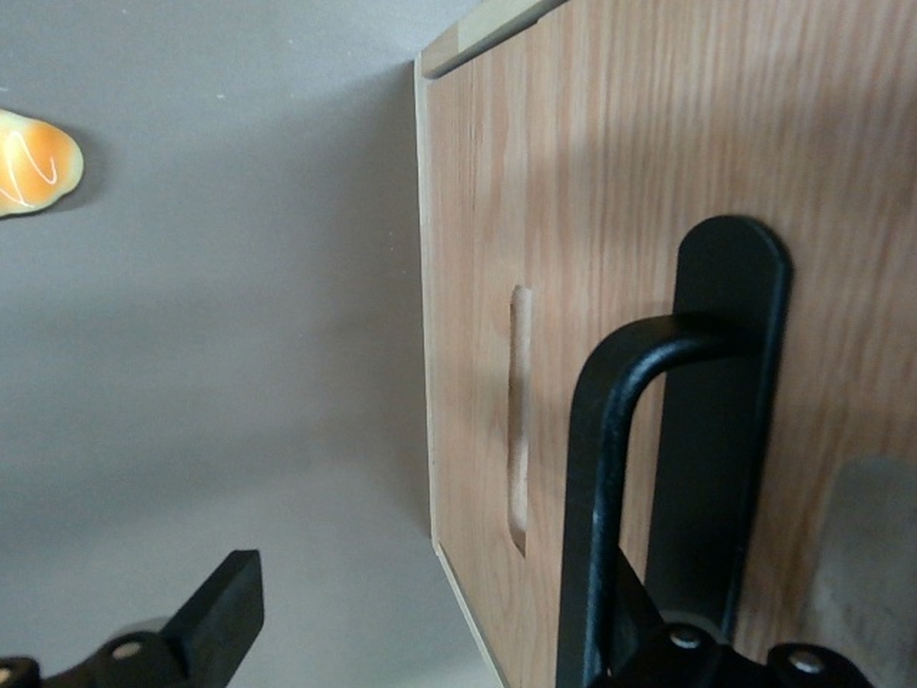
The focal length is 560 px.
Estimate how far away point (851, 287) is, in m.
0.094
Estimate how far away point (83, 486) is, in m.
0.329
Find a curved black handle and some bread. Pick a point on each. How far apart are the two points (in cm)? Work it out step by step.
Curved black handle: at (599, 475), depth ≈ 11.6 cm
Bread: at (33, 161), depth ≈ 25.7 cm
Offset across the image ≈ 25.5 cm
Depth offset = 25.7 − 11.6 = 14.1 cm
Total distance = √(offset across the image² + depth offset²) = √(25.5² + 14.1²) = 29.1 cm
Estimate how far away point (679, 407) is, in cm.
13.5
